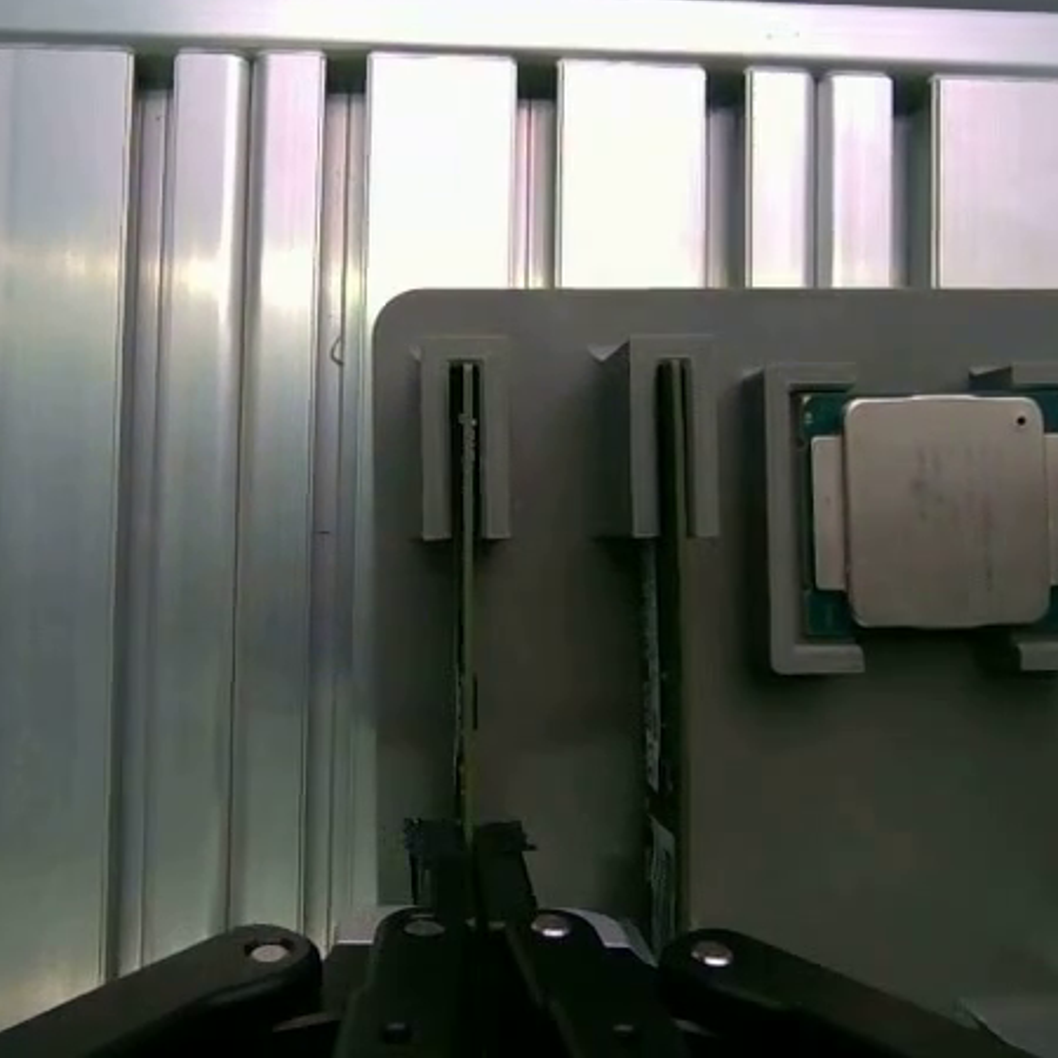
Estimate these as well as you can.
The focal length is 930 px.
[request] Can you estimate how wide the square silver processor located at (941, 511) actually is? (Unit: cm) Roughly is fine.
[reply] ~4 centimeters
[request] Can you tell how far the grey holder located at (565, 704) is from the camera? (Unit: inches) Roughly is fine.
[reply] ~7 inches
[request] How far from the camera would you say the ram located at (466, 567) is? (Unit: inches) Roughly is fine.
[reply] ~6 inches
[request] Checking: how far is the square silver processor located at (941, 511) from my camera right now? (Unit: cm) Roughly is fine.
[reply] ~17 centimeters
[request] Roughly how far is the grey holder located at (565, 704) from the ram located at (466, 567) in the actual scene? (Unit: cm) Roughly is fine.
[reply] ~4 centimeters
